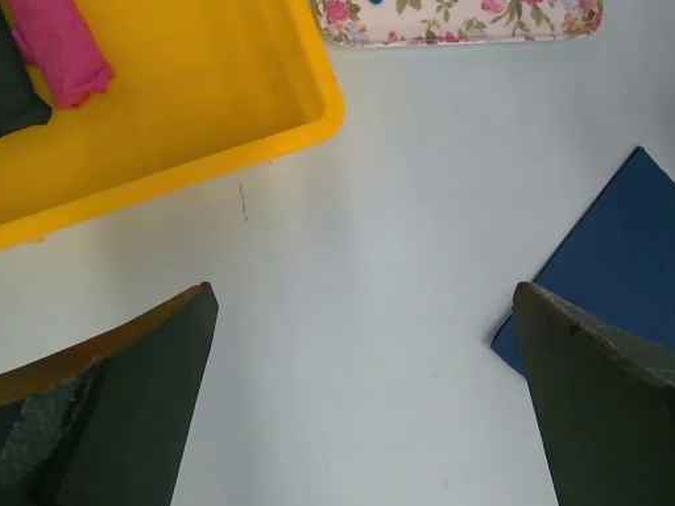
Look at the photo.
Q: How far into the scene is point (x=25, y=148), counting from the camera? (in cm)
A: 33 cm.
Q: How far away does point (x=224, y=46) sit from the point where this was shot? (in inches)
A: 14 in.
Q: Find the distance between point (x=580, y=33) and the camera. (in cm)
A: It's 36 cm away.
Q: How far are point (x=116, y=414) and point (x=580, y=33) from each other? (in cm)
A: Straight line: 40 cm.
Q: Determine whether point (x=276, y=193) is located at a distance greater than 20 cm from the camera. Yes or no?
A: yes
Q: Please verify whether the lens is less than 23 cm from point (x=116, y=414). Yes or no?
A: yes
